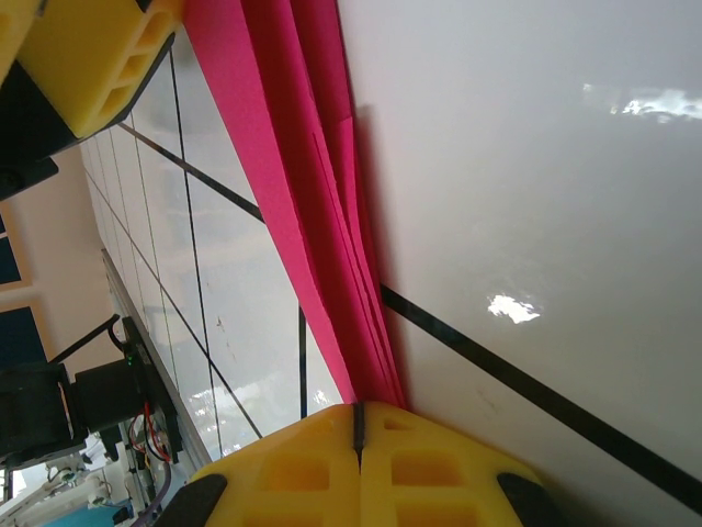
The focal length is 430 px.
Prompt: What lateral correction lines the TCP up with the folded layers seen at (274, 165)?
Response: 18 millimeters left or so.

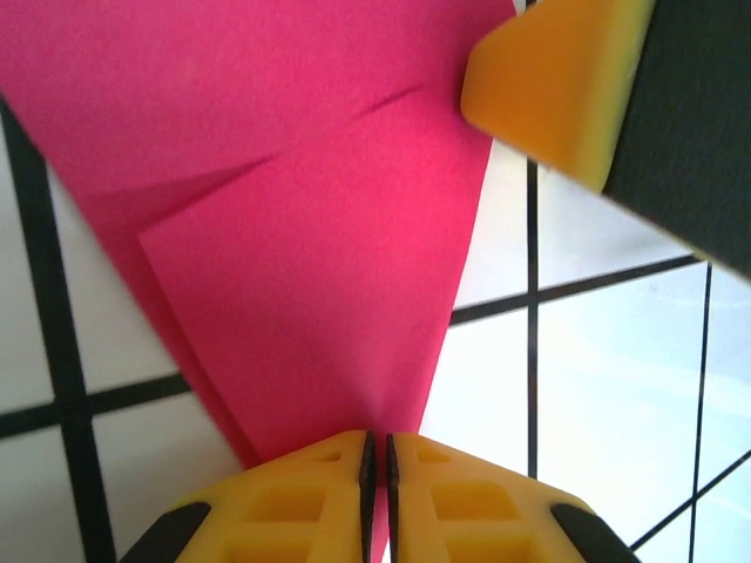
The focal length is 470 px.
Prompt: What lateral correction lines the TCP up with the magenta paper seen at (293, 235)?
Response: 15 millimeters left or so.

